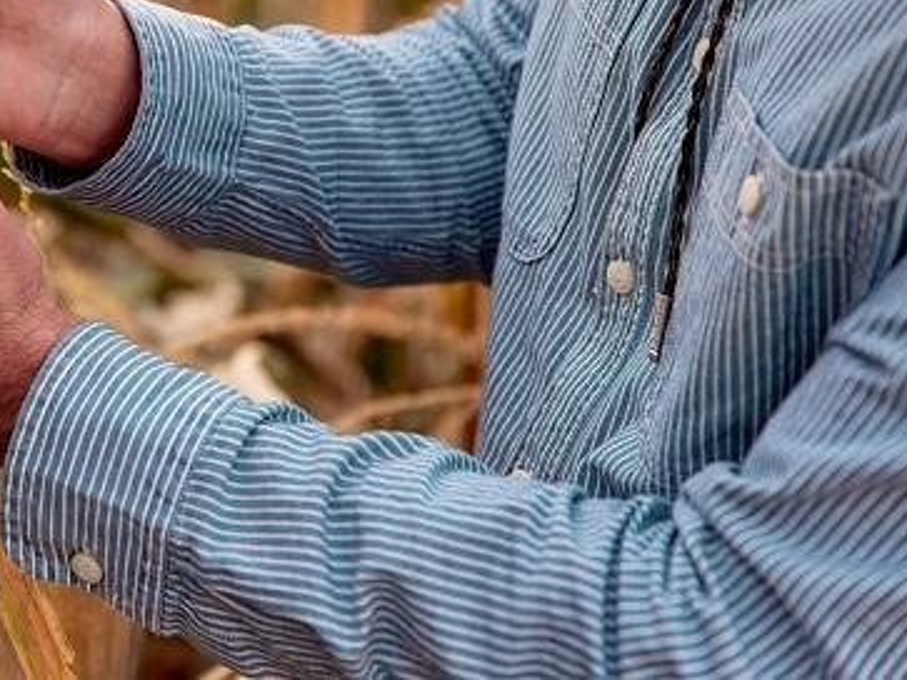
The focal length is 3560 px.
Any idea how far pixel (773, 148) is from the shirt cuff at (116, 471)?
0.28 metres
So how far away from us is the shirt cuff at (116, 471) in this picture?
1.38 metres, roughly.
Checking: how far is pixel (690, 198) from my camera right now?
Approximately 1.44 metres.
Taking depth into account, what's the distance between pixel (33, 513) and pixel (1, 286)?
approx 0.10 metres
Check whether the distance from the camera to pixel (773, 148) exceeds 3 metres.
no
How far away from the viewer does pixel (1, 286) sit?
About 1.36 metres.
